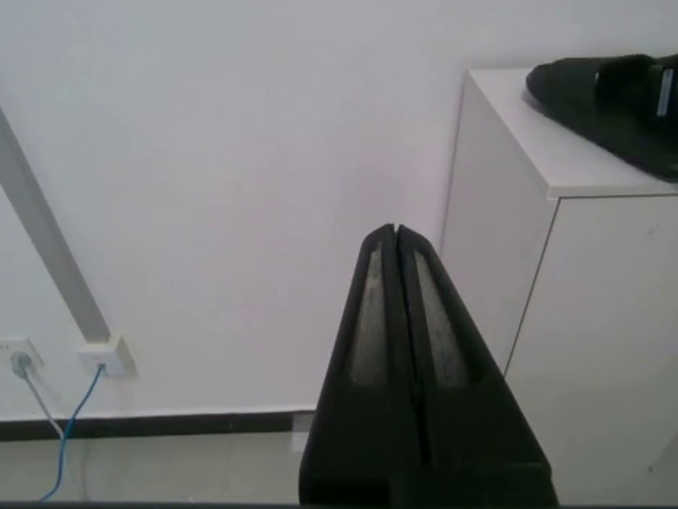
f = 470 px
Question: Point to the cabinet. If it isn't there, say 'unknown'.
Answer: (619, 314)

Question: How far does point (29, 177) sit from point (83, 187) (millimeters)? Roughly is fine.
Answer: About 58 mm apart.

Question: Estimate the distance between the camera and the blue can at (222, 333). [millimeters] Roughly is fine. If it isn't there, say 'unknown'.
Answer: unknown

